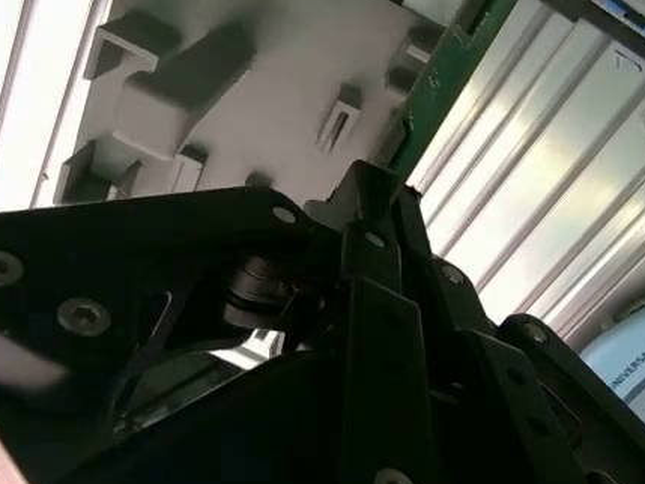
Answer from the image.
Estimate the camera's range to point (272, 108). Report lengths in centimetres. 38.3 centimetres
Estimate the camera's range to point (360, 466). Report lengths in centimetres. 6.4 centimetres
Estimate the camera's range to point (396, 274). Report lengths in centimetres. 11.2 centimetres
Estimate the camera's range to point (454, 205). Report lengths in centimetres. 41.1 centimetres
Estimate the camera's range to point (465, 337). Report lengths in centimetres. 10.0 centimetres
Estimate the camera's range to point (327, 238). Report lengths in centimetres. 11.9 centimetres
